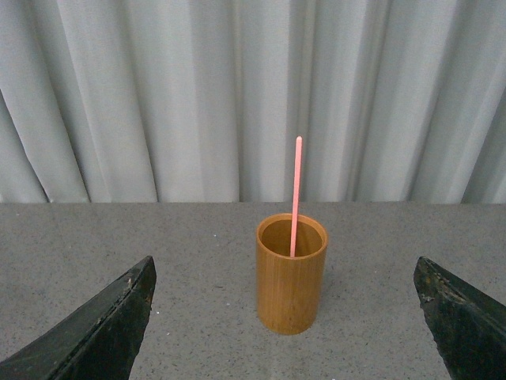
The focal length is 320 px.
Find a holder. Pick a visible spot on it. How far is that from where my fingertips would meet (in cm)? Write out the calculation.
Where the fingertips would meet: pixel (278, 264), depth ~ 10.0 cm
Holder: pixel (290, 273), depth ~ 33.4 cm
Ahead = object depth - fingertip depth = 33.4 - 10.0 = 23.4 cm
Right of the fingertips ~ 3.1 cm
Down from the fingertips ~ 6.2 cm
Straight-line distance = sqrt(ahead**2 + right**2 + down**2) = sqrt(23.4**2 + 3.1**2 + 6.2**2) = 24.4 cm
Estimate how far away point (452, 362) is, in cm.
8.3
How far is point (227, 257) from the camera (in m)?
0.510
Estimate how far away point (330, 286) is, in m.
0.455
